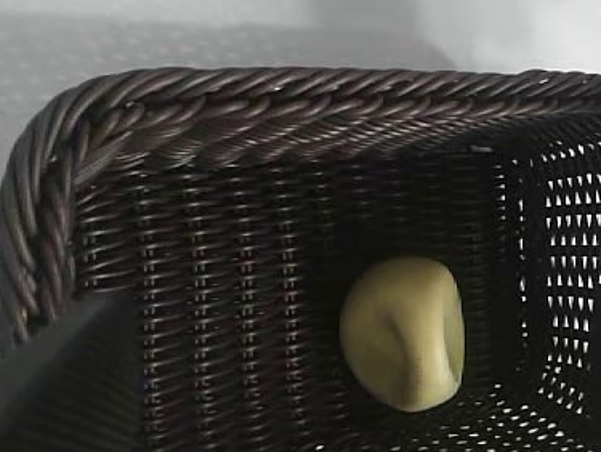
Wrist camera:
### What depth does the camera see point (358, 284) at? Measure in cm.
roughly 35.9 centimeters

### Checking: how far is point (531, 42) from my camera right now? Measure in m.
roughly 0.436 meters

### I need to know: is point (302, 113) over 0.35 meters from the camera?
no

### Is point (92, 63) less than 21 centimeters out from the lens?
no

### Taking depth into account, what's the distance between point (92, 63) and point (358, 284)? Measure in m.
roughly 0.141 meters

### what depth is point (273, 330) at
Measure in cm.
roughly 35.0 centimeters

